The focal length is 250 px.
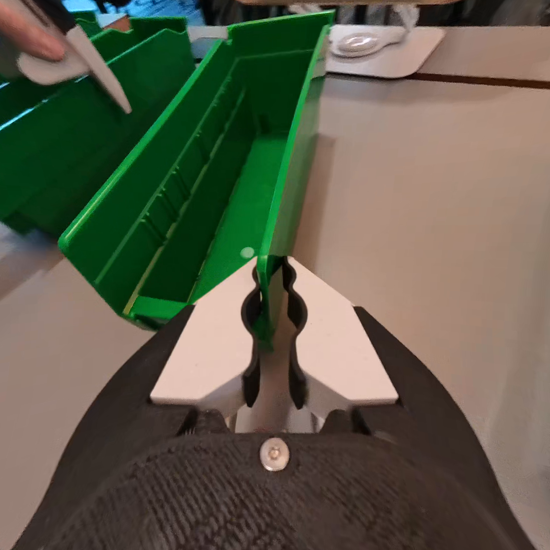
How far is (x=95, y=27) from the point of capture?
0.384 metres

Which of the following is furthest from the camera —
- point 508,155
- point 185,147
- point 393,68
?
point 393,68

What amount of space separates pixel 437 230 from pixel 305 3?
0.332 m

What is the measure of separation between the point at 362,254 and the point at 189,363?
0.583ft

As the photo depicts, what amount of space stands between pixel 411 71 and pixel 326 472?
1.555 ft

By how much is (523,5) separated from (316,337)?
3.320 m

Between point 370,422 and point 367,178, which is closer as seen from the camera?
point 370,422

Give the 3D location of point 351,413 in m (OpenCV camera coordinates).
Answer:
(0.019, 0.035, 0.062)

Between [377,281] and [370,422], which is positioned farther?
[377,281]

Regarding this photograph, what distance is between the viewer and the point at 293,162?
0.499ft

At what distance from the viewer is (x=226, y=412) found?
0.237ft

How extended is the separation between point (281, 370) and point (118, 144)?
0.302 m

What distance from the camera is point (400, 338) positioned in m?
0.173

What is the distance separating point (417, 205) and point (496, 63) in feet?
0.938

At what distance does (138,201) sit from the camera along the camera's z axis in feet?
0.518

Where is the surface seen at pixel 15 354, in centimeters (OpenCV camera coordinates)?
(-21.8, 6.7, 20.9)

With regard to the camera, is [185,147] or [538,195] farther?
[538,195]

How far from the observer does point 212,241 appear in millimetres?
240

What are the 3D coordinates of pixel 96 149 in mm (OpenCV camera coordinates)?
(-189, -133, 268)

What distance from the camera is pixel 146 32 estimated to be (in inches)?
13.75

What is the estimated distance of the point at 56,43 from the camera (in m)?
0.210

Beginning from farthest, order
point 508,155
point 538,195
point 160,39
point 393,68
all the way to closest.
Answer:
1. point 393,68
2. point 160,39
3. point 508,155
4. point 538,195

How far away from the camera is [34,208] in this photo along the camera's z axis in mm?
242
